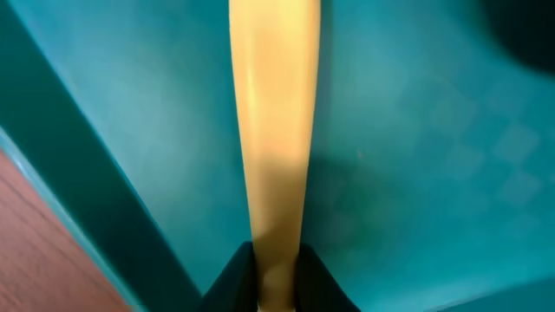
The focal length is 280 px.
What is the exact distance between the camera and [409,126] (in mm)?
89

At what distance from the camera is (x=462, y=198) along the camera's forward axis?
99 millimetres

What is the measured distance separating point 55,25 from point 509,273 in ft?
0.59

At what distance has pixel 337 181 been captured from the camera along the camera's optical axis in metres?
0.10

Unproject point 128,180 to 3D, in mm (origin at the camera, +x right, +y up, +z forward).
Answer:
(-49, -9, 93)

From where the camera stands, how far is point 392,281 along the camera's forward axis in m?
0.11

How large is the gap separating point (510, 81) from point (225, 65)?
85 mm

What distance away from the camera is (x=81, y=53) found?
0.257 ft

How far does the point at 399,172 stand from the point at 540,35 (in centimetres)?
5.4

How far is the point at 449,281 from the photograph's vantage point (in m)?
0.11

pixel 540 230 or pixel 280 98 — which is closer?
pixel 280 98

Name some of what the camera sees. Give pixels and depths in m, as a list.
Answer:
- pale yellow spoon [273, 130]: 0.071 m

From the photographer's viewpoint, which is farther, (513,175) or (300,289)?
(513,175)

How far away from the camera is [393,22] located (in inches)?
3.04

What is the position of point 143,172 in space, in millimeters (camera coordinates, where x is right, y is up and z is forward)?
(-43, -6, 92)

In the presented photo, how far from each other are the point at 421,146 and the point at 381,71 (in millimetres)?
29

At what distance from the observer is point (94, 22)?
7.6cm
